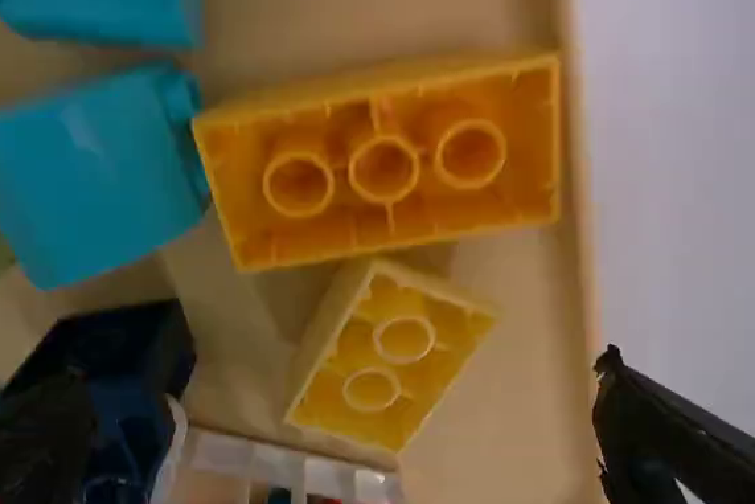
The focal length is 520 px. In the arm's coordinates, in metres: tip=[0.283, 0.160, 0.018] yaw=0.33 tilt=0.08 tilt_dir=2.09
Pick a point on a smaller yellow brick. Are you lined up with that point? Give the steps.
Smaller yellow brick: at (405, 365)
Spot straight below the gripper: (347, 323)
Gap right in the picture ~ 0.014 m
Gap up in the picture ~ -0.015 m
Picture right, in the arm's axes = (cos(yaw), sin(yaw)) = (cos(0.33), sin(0.33)) = (0.946, 0.324)
Picture up, in the arm's axes = (-sin(yaw), cos(yaw)) = (-0.324, 0.946)
Move = gap right * picture right + gap up * picture up = 0.014 * (0.946, 0.324) + (-0.015) * (-0.324, 0.946) = (0.018, -0.010) m
Goal = tip + move = (0.283, 0.160) + (0.018, -0.010) = (0.301, 0.150) m
Length of the move = sqrt(0.018**2 + (-0.010)**2) = 0.021 m
Lined up (within 0.02 m)? 0.021 >= 0.02, so no
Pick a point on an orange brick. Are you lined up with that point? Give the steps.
Orange brick: at (509, 138)
Spot straight below the gripper: (347, 323)
Gap right in the picture ~ 0.032 m
Gap up in the picture ~ 0.042 m
Picture right, in the arm's axes = (cos(yaw), sin(yaw)) = (cos(0.33), sin(0.33)) = (0.946, 0.324)
Picture up, in the arm's axes = (-sin(yaw), cos(yaw)) = (-0.324, 0.946)
Move = gap right * picture right + gap up * picture up = 0.032 * (0.946, 0.324) + 0.042 * (-0.324, 0.946) = (0.017, 0.050) m
Goal = tip + move = (0.283, 0.160) + (0.017, 0.050) = (0.300, 0.210) m
Length of the move = sqrt(0.017**2 + 0.050**2) = 0.053 m
Lined up (within 0.02 m)? 0.053 >= 0.02, so no
